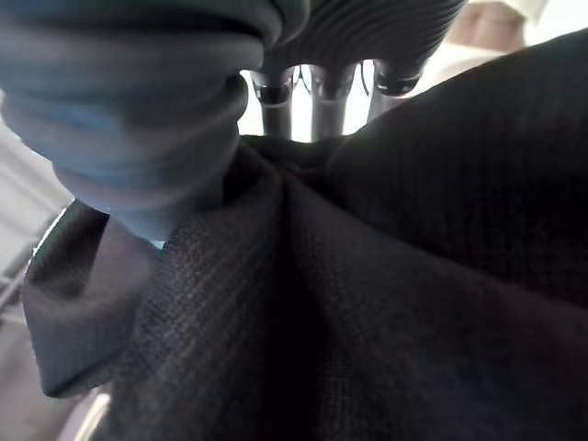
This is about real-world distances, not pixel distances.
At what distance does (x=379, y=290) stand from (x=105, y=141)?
0.220 ft

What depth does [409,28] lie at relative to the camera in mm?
75

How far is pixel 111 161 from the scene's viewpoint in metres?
0.068

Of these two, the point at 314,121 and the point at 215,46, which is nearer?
the point at 215,46

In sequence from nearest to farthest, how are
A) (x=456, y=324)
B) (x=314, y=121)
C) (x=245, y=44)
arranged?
(x=456, y=324) < (x=245, y=44) < (x=314, y=121)

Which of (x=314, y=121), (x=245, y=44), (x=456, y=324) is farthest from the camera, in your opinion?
(x=314, y=121)

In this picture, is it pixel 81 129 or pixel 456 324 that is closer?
pixel 456 324

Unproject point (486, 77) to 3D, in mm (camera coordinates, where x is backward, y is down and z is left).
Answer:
(-55, -29, -38)

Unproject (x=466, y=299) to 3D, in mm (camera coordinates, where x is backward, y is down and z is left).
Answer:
(-45, 11, -28)

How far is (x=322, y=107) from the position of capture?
11.5cm

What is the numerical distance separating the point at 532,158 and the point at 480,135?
0.011 meters

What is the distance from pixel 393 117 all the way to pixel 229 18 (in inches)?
1.64

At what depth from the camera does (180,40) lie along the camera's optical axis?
0.182 feet

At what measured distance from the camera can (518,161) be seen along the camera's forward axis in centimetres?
6.4

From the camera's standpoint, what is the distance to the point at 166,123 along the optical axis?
0.066 metres

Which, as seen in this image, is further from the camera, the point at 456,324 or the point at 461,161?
the point at 461,161

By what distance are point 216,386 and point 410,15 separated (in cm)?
9.2

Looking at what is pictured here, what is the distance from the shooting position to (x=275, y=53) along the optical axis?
0.254ft

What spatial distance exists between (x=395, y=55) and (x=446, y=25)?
0.013 meters

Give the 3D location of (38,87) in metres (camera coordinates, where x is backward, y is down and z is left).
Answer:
(-0.056, -0.028, 0.048)

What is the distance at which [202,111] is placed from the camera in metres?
0.070

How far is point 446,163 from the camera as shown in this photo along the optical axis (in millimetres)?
68

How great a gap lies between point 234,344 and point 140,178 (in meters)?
0.047
